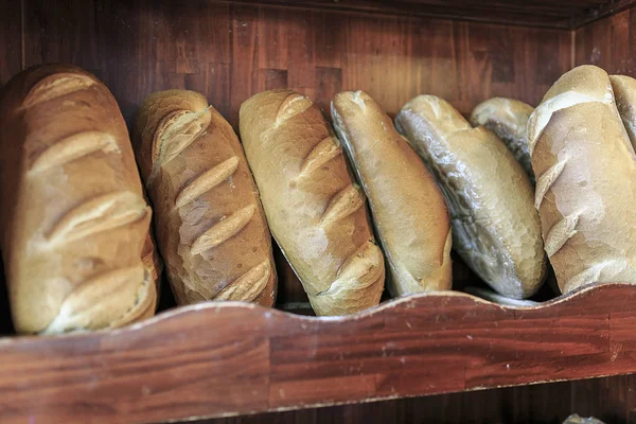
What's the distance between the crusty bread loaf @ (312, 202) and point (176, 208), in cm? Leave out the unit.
15.6

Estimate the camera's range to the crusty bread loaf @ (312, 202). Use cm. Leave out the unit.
98.4

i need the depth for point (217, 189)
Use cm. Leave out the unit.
97.7

